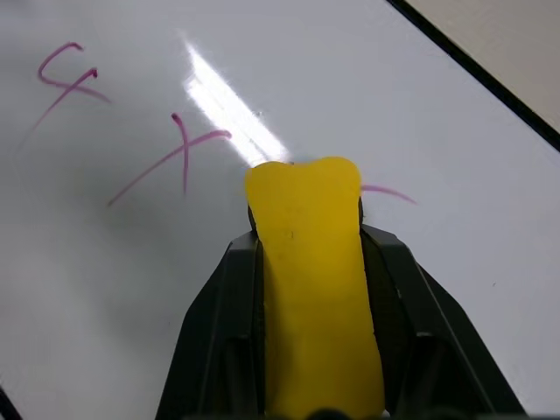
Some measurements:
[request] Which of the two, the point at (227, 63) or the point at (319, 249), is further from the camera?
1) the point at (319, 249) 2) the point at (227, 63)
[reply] 2) the point at (227, 63)
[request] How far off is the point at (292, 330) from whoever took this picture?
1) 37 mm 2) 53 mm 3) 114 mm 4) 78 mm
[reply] 4) 78 mm
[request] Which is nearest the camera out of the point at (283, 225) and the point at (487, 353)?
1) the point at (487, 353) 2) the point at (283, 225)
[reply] 1) the point at (487, 353)
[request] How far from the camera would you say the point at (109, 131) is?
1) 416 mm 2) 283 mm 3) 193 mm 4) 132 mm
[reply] 4) 132 mm
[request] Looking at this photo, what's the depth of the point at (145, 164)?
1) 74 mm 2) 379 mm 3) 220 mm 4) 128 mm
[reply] 4) 128 mm
